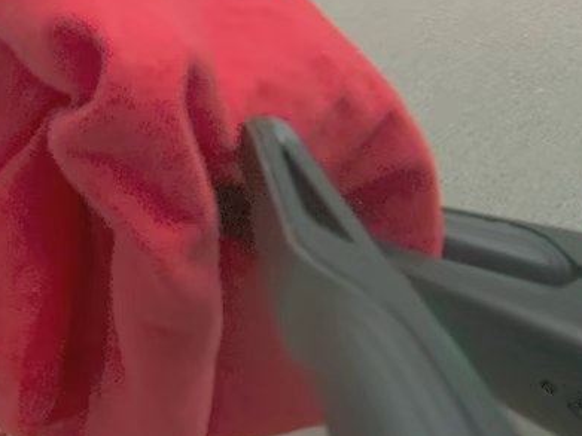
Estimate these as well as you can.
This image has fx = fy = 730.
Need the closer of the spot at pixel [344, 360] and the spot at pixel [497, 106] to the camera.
spot at pixel [344, 360]
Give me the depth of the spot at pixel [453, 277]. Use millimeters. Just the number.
141
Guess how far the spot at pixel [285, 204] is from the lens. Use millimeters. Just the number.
84
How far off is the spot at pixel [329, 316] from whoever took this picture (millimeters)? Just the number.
75
